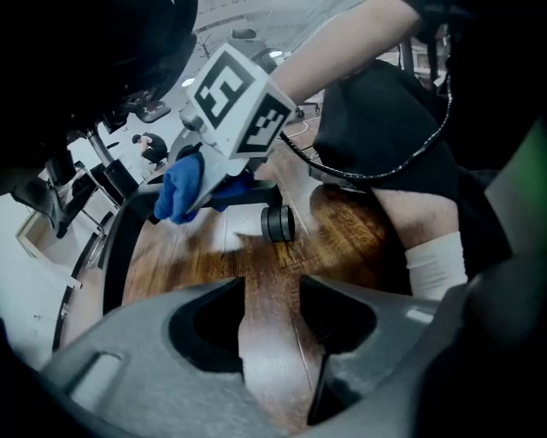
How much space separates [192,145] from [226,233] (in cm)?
19.3

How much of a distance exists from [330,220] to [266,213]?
12.0 centimetres

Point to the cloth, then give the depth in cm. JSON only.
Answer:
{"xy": [180, 188], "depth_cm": 11.7}

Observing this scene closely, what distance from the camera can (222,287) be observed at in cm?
6.4

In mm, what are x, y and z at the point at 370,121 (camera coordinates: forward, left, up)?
(120, -125, 122)

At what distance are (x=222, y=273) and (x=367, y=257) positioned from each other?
24.0 cm

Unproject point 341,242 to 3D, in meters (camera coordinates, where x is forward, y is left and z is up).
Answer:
(0.192, -0.111, -0.043)

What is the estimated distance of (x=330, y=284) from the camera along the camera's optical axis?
6.9cm

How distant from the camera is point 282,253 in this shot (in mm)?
209

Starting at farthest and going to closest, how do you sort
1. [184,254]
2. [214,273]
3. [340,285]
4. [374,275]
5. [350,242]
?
[184,254]
[214,273]
[350,242]
[374,275]
[340,285]

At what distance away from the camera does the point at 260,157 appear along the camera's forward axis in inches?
5.32

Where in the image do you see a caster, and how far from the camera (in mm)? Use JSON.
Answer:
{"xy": [277, 221], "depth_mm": 191}

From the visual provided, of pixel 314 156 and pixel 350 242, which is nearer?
pixel 350 242

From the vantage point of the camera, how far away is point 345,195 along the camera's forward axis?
0.838ft

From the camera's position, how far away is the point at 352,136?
0.15 meters

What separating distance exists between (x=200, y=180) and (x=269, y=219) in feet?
0.36

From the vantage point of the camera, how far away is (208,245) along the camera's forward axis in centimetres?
26.6

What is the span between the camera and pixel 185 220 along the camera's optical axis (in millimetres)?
169

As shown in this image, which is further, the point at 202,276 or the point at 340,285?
the point at 202,276
